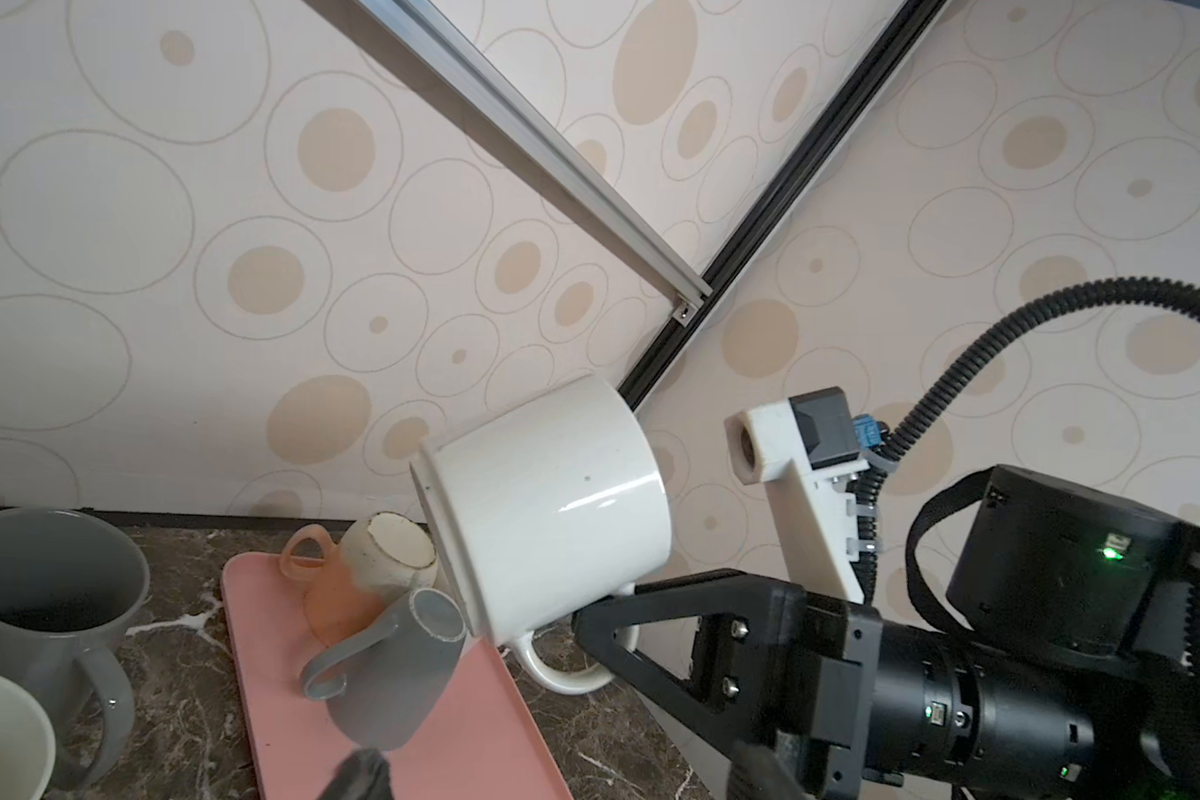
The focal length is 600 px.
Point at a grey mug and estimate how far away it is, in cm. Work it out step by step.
Location: (380, 677)
Opposite edges: (366, 628), (426, 715)
Size in pixels = sqrt((426 - 366)^2 + (715 - 628)^2) = 106 px
True size: about 8.2 cm
Distance = focal length * true size / size in pixels = 600 * 8.2 / 106 = 46.4 cm
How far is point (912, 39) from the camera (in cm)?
74.5
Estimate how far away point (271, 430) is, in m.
0.57
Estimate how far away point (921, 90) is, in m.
0.75
